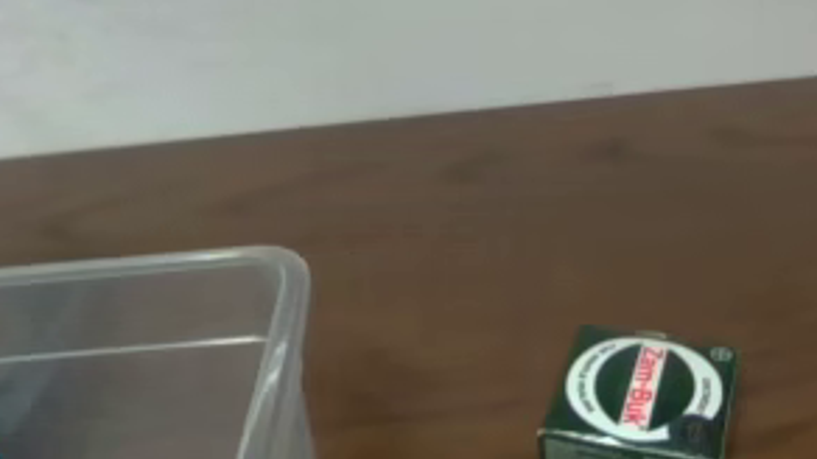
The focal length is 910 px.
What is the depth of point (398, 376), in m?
0.383
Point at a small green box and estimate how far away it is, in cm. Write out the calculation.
Location: (642, 404)
Opposite edges: (556, 396), (726, 431)
Size in the image = √((726 - 556)² + (431 - 396)²) = 174 px
Real size ≈ 6.0 cm
Distance from the camera = focal length · real size / size in the image = 910 · 6.0 / 174 = 31.4 cm
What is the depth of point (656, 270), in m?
0.430
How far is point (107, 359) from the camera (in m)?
0.309
